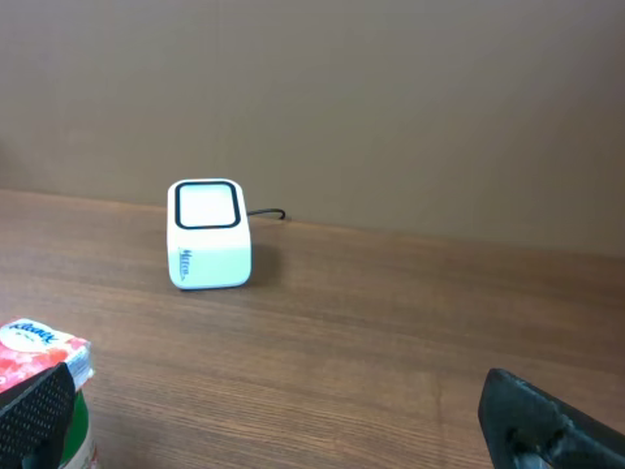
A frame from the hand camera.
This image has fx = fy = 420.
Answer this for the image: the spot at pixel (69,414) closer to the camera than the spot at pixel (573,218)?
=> yes
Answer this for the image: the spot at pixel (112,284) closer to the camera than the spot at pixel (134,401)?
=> no
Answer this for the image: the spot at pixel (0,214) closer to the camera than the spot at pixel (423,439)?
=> no
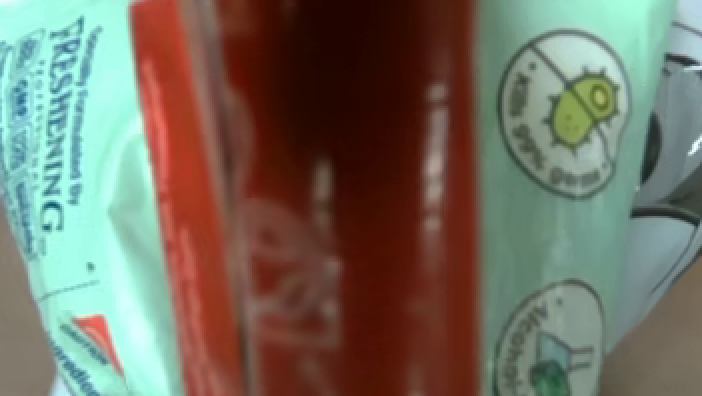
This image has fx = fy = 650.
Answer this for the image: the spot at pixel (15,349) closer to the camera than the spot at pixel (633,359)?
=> yes
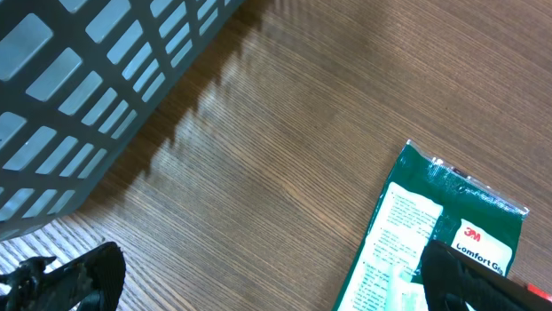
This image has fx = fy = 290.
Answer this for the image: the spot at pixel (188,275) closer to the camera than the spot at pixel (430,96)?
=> yes
